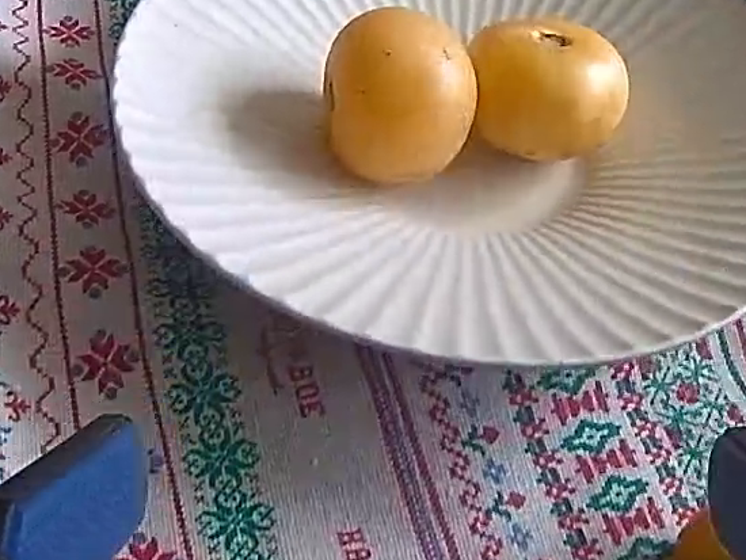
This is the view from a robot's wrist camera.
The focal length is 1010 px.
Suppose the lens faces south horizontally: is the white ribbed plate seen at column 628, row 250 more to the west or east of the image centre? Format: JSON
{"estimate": "west"}
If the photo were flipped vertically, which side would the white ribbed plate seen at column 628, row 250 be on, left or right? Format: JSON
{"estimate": "right"}
